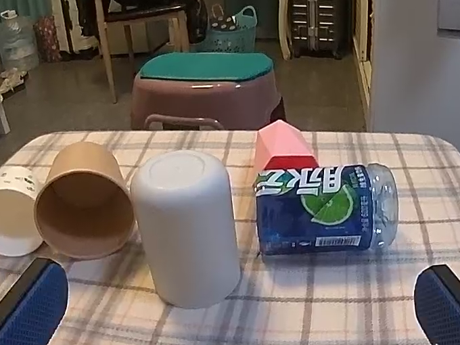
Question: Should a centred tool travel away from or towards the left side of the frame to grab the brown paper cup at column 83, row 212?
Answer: Towards.

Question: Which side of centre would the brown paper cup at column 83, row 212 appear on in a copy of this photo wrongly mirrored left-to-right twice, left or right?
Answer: Left.

